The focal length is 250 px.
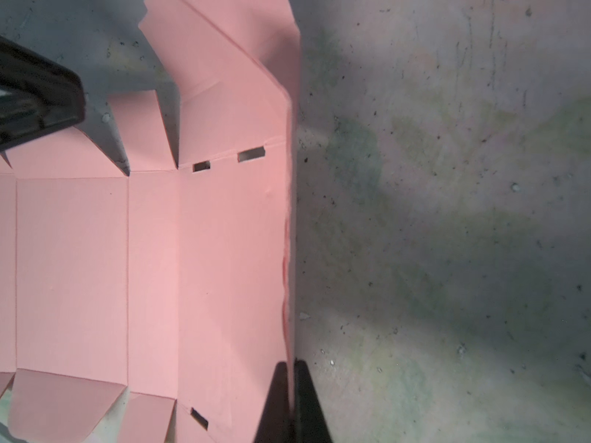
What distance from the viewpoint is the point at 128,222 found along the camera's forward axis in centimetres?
17.0

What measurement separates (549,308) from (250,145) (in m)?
0.179

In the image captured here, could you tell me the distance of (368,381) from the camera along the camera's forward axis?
0.150 m

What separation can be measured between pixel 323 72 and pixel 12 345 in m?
0.287

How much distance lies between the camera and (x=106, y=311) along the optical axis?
17.1 cm

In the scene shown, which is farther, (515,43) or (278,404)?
(515,43)

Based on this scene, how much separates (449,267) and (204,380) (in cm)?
15.4

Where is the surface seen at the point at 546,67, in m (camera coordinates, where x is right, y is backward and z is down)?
(0.135, -0.143, -0.078)

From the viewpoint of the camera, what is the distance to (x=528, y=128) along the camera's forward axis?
14.3 cm

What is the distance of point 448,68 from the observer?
0.150m

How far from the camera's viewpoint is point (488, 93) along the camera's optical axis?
0.146 metres

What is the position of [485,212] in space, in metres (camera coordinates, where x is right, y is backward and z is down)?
(0.107, -0.145, -0.005)

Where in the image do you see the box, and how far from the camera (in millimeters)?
[158,249], 167 millimeters

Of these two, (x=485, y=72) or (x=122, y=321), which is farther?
(x=122, y=321)

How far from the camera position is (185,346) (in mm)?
155

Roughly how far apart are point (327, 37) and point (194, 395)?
0.725 feet

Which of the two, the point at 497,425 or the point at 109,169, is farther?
the point at 109,169

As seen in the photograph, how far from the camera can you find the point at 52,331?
0.174 meters
